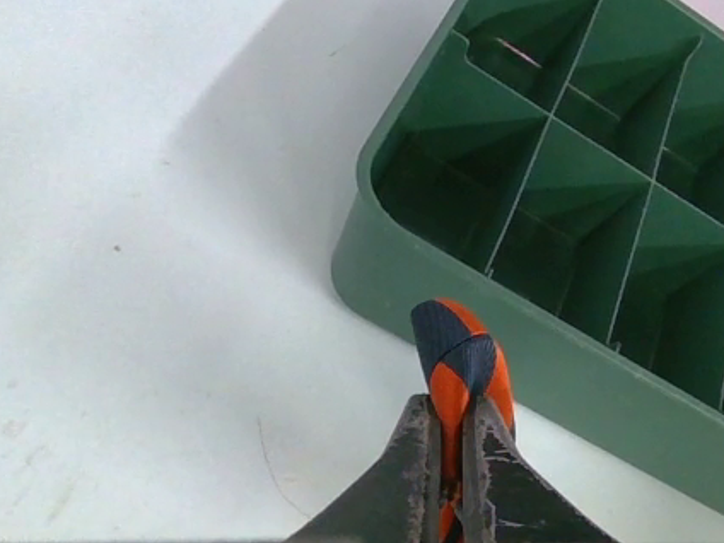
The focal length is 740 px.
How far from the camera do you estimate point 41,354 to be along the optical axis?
0.977ft

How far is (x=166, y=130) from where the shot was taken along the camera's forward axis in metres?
0.362

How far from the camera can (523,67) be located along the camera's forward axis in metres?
0.438

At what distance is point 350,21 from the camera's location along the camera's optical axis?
434 millimetres

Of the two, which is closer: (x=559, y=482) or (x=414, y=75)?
(x=414, y=75)

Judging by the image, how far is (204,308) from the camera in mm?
325

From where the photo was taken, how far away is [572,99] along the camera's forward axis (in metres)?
0.444

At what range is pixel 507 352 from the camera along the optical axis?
1.004ft

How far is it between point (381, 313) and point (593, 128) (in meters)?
0.202

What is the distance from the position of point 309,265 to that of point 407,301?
6.0cm

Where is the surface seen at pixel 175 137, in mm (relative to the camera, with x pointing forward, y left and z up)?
(362, 85, 61)

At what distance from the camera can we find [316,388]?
321 millimetres

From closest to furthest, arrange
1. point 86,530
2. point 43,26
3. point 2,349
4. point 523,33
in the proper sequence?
point 86,530, point 2,349, point 43,26, point 523,33

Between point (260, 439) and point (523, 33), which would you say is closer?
point (260, 439)

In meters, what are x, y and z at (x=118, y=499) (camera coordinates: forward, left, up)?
(0.279, 0.088, -0.084)

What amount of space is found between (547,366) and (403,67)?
209mm

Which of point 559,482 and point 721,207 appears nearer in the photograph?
point 559,482

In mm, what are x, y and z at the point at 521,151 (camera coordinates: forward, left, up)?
(356, -79, 59)

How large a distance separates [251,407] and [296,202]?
0.105 metres

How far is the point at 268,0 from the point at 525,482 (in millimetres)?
377

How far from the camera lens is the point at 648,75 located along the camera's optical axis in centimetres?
41.9

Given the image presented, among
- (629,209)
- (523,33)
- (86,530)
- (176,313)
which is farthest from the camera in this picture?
(523,33)

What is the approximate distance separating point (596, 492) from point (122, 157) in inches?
10.53
